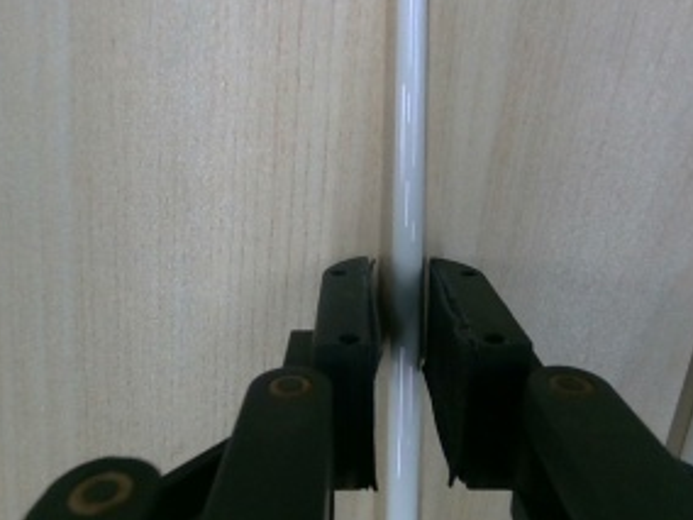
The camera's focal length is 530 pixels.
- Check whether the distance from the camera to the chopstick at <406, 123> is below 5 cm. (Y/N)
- N
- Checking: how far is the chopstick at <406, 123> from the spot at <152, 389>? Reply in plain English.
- The chopstick at <406, 123> and the spot at <152, 389> sit about 7.8 cm from each other.
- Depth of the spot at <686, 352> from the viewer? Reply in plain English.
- The spot at <686, 352> sits 11.1 cm from the camera.
